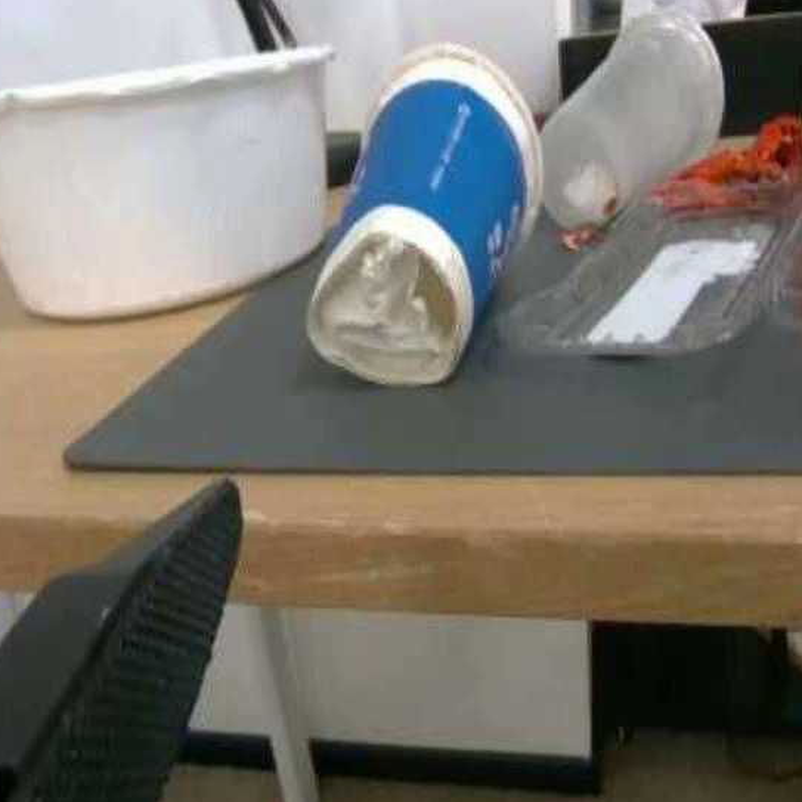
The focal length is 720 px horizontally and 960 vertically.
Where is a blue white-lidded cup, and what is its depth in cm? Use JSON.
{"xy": [446, 188], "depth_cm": 27.9}
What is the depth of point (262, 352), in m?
0.33
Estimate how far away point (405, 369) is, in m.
0.28
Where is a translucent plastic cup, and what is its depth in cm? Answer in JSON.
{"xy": [644, 117], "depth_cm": 46.4}
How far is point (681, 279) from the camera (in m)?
0.33
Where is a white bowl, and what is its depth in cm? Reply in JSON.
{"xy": [136, 191], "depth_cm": 36.9}
